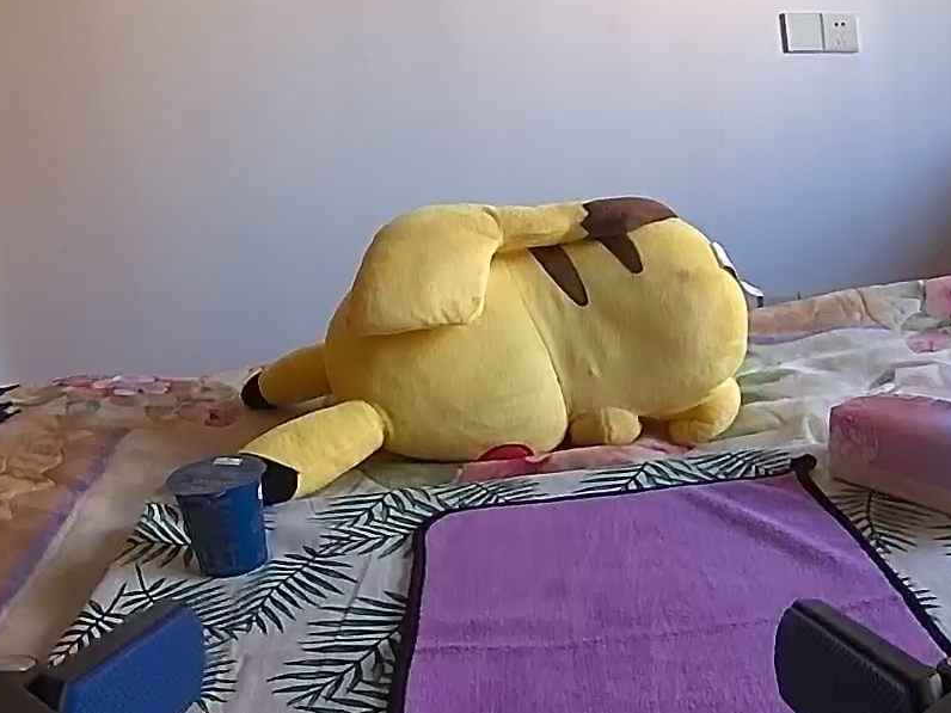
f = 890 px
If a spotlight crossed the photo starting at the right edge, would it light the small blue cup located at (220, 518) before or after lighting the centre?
after

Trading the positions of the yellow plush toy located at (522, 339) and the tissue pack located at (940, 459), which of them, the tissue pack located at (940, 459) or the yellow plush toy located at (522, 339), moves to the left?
the tissue pack

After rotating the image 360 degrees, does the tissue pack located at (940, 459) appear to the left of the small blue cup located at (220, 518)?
no

